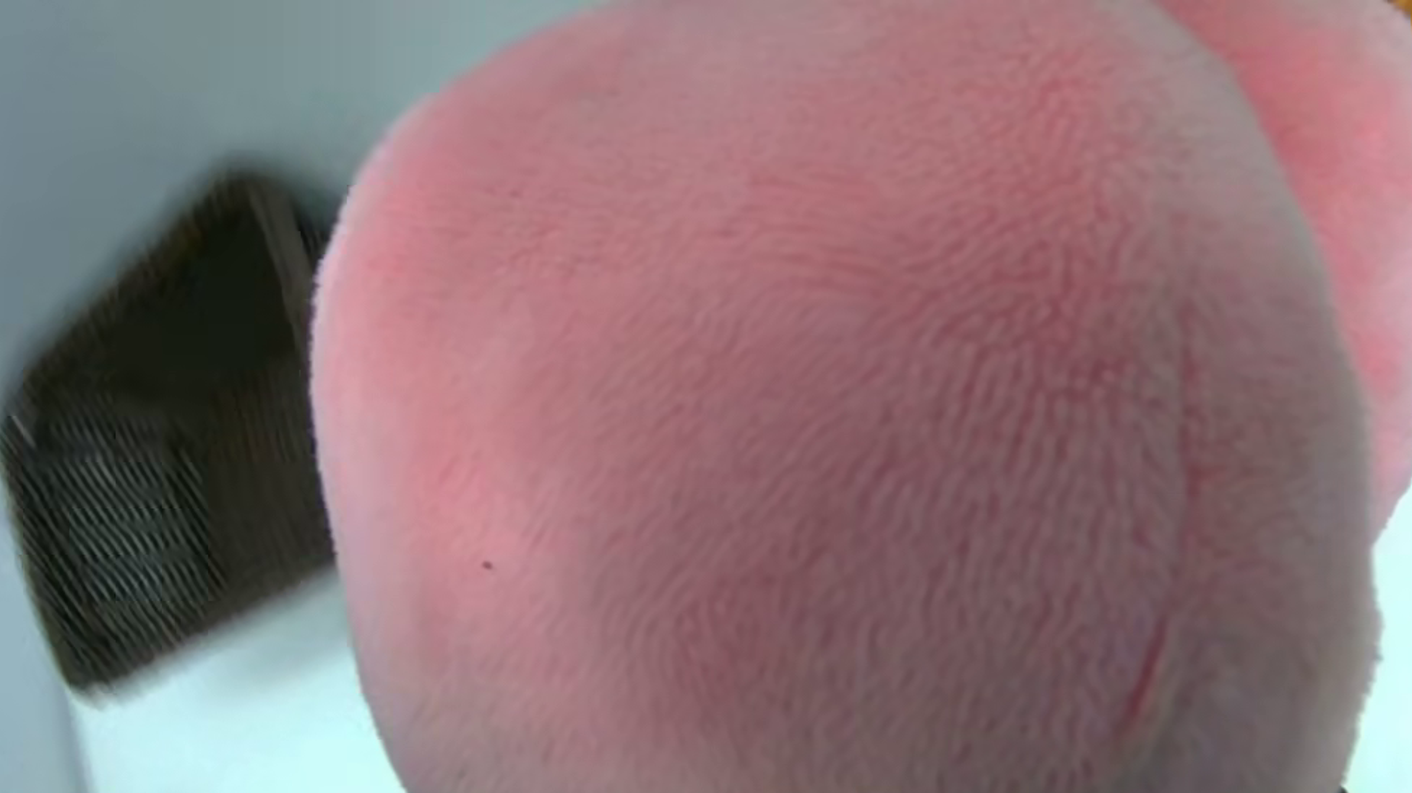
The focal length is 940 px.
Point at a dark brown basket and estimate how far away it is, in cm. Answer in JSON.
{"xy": [149, 428], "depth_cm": 59.8}
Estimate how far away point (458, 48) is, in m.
0.404
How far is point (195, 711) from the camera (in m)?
0.649
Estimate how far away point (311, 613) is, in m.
0.582
